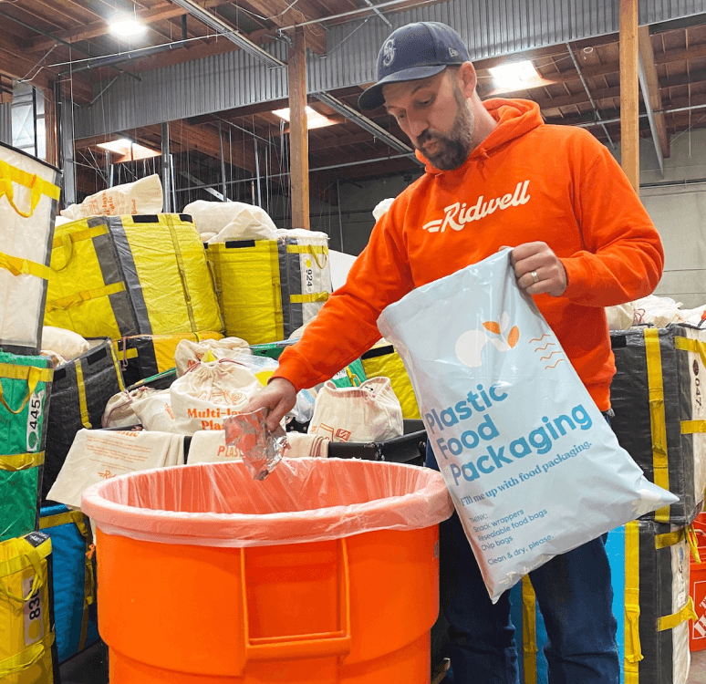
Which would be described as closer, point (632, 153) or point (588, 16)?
point (632, 153)

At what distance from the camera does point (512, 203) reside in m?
1.37

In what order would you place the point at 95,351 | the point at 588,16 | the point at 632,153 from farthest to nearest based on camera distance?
the point at 588,16 > the point at 632,153 > the point at 95,351

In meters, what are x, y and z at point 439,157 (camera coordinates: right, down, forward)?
(0.17, -0.37, 1.46)

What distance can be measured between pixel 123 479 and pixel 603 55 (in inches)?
312

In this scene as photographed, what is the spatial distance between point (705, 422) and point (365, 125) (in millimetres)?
7990

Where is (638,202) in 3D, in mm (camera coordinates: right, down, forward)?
(531, -260, 1336)

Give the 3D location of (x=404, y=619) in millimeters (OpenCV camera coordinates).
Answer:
(84, 451, 1167)

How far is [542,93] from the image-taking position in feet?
29.6

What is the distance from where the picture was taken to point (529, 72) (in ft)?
26.6

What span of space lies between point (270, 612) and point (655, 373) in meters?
1.59

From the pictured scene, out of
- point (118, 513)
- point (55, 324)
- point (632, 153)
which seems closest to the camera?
point (118, 513)

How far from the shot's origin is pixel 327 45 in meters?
6.93

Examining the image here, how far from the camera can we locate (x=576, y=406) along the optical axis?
114cm

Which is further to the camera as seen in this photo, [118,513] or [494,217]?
[494,217]

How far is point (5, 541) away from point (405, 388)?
186cm

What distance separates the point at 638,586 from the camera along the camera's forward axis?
2.25 meters

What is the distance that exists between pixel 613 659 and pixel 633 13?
499cm

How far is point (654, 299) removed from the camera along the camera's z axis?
3814mm

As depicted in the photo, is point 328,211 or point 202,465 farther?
point 328,211

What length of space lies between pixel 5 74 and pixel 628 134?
6095mm

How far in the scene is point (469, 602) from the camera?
145 cm

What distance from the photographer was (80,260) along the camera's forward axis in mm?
3369
